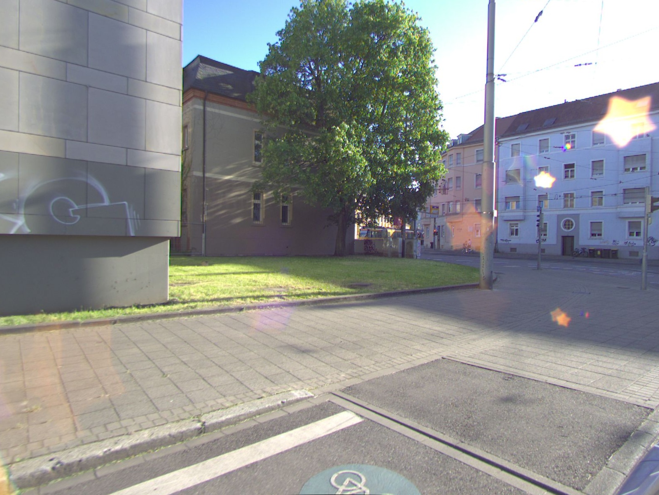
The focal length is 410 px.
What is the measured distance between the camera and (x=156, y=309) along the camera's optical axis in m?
7.40

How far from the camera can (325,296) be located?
945 cm

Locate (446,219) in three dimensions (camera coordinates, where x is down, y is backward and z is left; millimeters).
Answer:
(-4253, -63942, -18518)

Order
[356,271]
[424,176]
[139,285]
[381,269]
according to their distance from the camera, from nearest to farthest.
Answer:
[139,285] → [356,271] → [381,269] → [424,176]

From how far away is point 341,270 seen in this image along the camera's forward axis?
1622cm

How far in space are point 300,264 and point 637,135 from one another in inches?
1693

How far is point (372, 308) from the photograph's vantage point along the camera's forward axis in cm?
871

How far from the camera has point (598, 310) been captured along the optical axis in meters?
9.08

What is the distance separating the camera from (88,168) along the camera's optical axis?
7499 mm

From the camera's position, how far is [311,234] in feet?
101

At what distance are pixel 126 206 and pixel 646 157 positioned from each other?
1994 inches

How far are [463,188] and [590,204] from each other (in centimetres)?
1674

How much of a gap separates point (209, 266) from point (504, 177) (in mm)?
47715

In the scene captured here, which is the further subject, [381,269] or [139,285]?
[381,269]

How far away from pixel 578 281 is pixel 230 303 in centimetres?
1386

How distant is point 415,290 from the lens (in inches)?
442

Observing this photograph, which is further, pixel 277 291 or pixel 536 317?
pixel 277 291

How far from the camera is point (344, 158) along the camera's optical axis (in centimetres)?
2128

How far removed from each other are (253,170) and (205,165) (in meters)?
3.26

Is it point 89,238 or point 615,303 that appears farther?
point 615,303

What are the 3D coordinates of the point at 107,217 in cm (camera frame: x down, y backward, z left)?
(-54, -771, 413)

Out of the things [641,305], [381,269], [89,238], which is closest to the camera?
[89,238]

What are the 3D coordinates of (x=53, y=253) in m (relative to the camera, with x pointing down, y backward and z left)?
(0.10, -7.36, 4.87)
